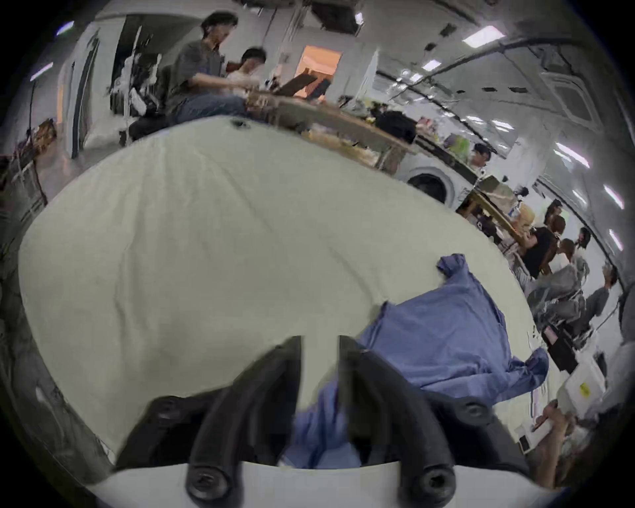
Which is closer to the camera if you compare pixel 400,239 and pixel 330,324?
Pixel 330,324.
Can you tell how far pixel 249,268 is from the camera? [mm]
244 millimeters.
Which is closer to where the photo was taken from, pixel 445,339 or pixel 172,246?
Pixel 172,246.
What's the camera depth reading for pixel 212,207? [mm]
291 millimeters.
If you measured straight from pixel 400,239 to pixel 330,324 with a ruler, what would you get? [mm]
300 millimeters.
depth of pixel 254,234
[mm]
285 millimeters.
